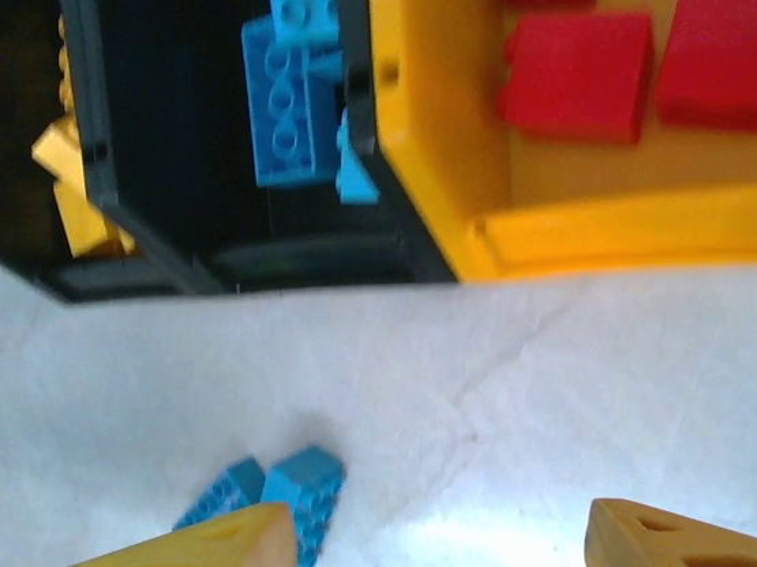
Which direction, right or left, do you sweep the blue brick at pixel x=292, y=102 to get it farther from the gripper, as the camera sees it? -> left
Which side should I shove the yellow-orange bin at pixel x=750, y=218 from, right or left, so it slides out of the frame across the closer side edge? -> left
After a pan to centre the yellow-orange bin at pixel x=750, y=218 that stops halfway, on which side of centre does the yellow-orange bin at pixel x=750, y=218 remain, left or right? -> right
